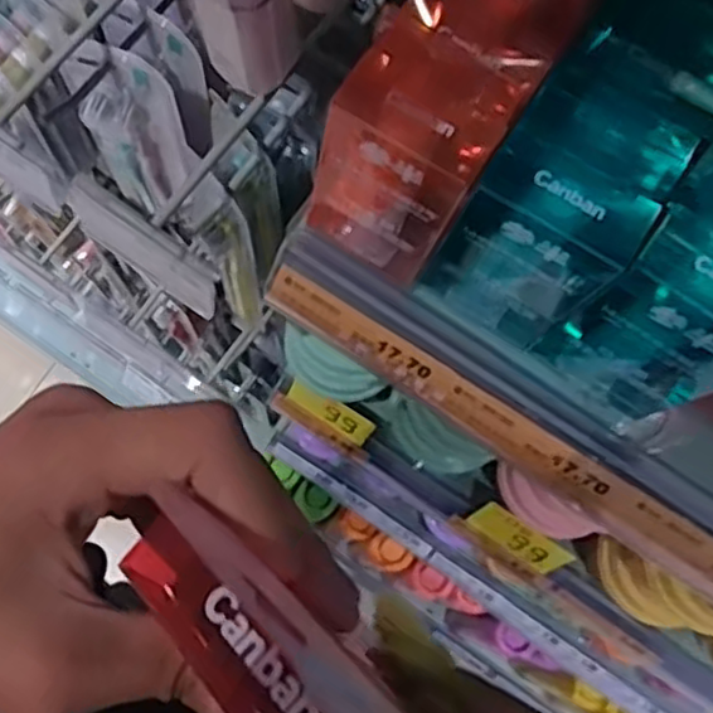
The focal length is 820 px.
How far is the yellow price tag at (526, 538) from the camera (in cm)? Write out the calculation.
Edges: (475, 511), (561, 567)
Actual size ~ 7.7 cm
Size in pixels = sqrt((561 - 475)**2 + (567 - 511)**2) = 103 px
Depth = focal length * actual size / size in pixels = 820 * 7.7 / 103 = 61.3 cm
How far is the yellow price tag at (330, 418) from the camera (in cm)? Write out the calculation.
Edges: (288, 389), (368, 438)
Actual size ~ 7.3 cm
Size in pixels = sqrt((368 - 288)**2 + (438 - 389)**2) = 94 px
Depth = focal length * actual size / size in pixels = 820 * 7.3 / 94 = 63.7 cm
